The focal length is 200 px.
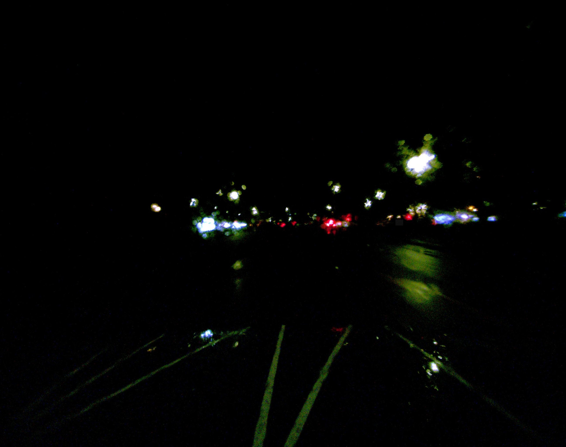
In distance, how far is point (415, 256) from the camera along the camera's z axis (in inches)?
361

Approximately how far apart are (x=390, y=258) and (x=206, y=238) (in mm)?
15291

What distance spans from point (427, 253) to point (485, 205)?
62.6 m

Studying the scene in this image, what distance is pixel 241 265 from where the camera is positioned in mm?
8222

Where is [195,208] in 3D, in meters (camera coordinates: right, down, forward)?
(-27.25, -5.33, 61.26)

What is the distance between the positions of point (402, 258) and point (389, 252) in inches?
71.0

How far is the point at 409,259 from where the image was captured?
8.42 metres

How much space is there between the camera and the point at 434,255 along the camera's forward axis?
30.5 feet

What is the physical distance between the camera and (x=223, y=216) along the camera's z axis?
164ft

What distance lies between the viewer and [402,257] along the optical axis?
29.2 feet

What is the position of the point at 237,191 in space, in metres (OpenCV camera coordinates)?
(-9.02, -6.59, 38.77)

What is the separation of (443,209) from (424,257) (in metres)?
60.5

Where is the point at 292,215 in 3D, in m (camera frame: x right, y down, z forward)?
(1.89, -2.30, 43.07)

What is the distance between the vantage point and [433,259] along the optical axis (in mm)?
8454

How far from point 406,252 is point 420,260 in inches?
89.2

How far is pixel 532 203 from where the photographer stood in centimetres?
4943

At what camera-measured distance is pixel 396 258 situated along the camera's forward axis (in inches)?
340
